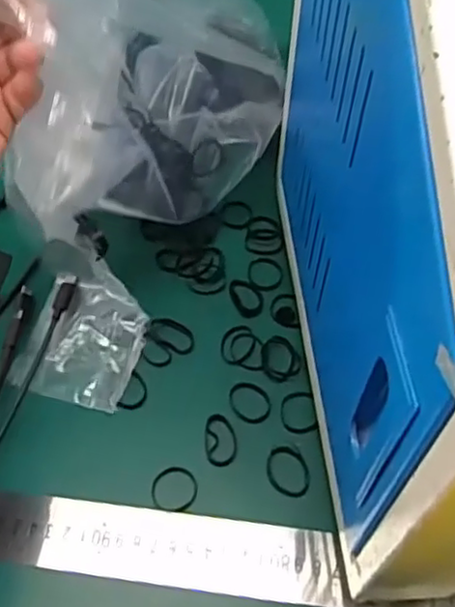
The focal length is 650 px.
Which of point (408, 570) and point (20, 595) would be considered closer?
point (408, 570)

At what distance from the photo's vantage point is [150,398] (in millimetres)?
419

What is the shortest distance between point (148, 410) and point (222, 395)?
1.88 inches

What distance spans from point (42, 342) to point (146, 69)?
0.234m

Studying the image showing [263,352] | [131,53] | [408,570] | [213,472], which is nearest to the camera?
[408,570]

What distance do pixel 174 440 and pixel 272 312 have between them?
0.114m

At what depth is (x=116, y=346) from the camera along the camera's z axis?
1.419 ft

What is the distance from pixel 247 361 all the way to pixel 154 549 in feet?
0.423

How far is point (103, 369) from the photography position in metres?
0.427

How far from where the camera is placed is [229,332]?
0.446m

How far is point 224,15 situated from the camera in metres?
0.514

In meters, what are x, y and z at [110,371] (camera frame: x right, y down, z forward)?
(-0.076, 0.044, 0.426)

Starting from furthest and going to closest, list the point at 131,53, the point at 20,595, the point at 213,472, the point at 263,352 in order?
1. the point at 131,53
2. the point at 263,352
3. the point at 213,472
4. the point at 20,595

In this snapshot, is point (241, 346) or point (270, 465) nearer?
point (270, 465)

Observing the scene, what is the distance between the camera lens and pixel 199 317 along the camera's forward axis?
0.454 meters

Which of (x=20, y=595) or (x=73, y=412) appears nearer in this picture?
(x=20, y=595)

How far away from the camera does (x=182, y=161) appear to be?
475 millimetres

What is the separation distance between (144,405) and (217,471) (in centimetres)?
6.2

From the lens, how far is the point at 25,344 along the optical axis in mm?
432

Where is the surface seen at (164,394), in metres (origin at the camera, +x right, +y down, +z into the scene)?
(-0.040, 0.058, 0.420)

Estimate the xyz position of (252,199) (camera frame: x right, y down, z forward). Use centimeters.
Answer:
(2.0, -8.2, 51.2)

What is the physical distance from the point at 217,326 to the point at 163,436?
86 mm

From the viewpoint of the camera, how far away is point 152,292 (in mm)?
464
